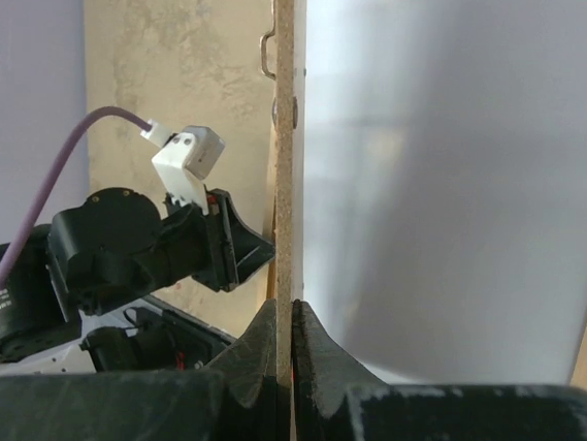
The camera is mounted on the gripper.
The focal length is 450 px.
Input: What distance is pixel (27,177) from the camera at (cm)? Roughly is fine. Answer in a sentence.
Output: Pixel (27,177) sits 78 centimeters from the camera.
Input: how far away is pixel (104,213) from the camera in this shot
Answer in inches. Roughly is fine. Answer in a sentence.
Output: Along the camera's viewing axis, pixel (104,213) is 12 inches out.
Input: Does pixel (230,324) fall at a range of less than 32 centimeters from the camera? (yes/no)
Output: no
